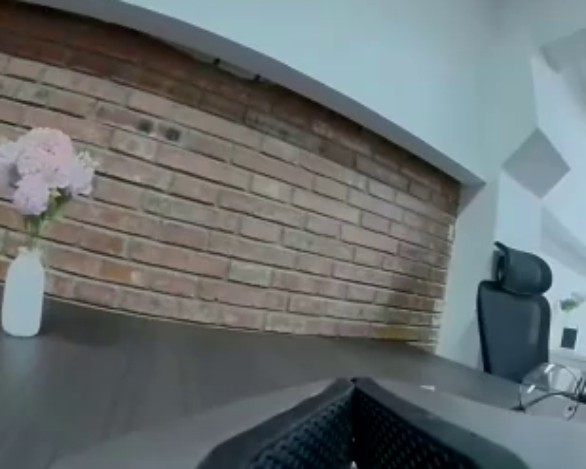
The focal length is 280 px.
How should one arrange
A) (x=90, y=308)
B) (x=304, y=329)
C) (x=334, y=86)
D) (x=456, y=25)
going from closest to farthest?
(x=90, y=308) → (x=334, y=86) → (x=304, y=329) → (x=456, y=25)

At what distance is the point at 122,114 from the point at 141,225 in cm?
27.9

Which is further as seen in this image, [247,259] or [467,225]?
[467,225]

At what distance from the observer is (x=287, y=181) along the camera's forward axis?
2.656ft

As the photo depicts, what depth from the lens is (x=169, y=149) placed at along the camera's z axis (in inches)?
27.52

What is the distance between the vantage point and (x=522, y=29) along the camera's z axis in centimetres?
95.9

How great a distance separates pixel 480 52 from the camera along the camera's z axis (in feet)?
3.315

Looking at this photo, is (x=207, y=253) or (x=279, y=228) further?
(x=279, y=228)

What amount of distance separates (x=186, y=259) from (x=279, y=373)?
36.9 cm

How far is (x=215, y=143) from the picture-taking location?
740 mm

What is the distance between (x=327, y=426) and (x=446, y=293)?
1.139 metres

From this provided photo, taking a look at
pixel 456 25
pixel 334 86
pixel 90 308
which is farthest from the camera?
pixel 456 25

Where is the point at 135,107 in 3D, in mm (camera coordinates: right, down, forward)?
(-406, -316, 667)

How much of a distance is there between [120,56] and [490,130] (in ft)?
4.338

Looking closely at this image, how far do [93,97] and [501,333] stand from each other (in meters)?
1.317

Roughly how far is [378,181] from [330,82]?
0.370 meters

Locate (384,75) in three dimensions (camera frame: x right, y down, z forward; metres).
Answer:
(0.267, -0.499, 0.784)

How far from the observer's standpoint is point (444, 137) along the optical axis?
87.7 cm

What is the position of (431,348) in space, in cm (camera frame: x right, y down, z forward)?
(53.7, 46.1, 99.9)

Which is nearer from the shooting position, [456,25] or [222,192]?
[222,192]

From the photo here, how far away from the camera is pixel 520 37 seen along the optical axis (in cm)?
87.6

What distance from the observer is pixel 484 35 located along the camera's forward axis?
1.040 metres

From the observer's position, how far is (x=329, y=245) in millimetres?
853
